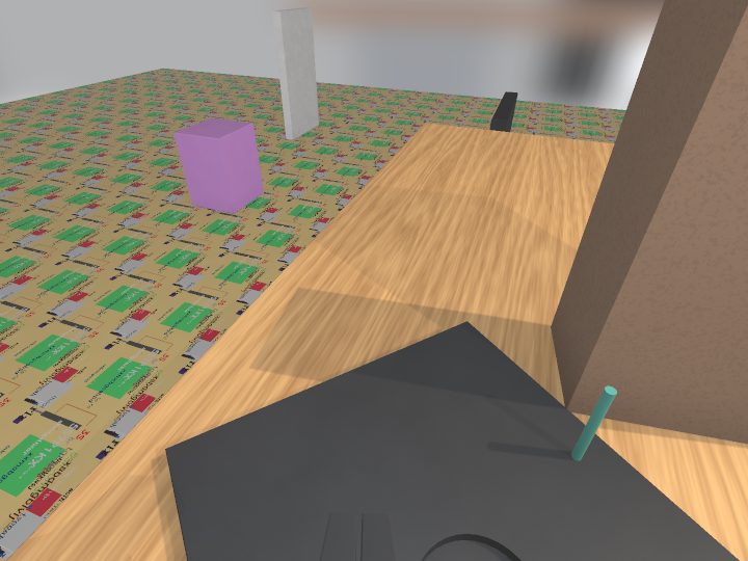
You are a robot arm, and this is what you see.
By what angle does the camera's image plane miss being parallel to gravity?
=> About 36 degrees
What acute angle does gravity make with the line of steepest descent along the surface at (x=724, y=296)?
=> About 0 degrees
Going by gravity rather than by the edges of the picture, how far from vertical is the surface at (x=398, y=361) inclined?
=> About 90 degrees
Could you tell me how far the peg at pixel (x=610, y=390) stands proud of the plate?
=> About 5.0 cm
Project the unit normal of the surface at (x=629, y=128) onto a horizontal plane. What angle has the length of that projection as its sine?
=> About 90 degrees
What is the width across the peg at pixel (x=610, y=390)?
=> About 0.5 cm
